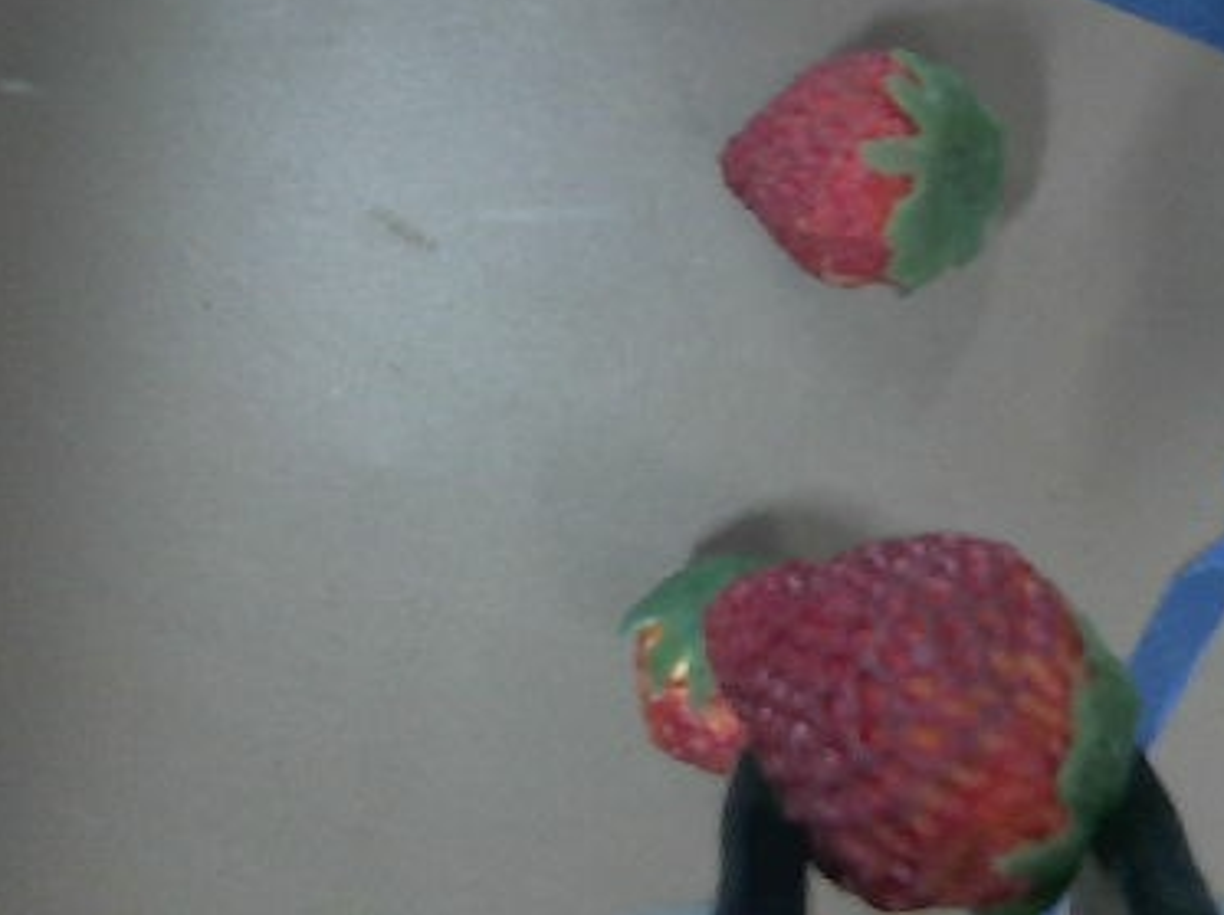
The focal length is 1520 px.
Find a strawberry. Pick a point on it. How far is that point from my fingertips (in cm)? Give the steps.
Where the fingertips would meet: at (941, 842), depth ≈ 16.0 cm
Strawberry: at (867, 165), depth ≈ 17.9 cm
Forward = object depth - fingertip depth = 17.9 - 16.0 = 1.9 cm
Right of the fingertips ≈ -0.7 cm
Down from the fingertips ≈ -7.3 cm
Distance = √(forward² + right² + down²) = √(1.9² + (-0.7)² + (-7.3)²) = 7.6 cm
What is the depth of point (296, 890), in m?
0.261
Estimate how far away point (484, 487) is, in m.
0.232
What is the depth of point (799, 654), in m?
0.131
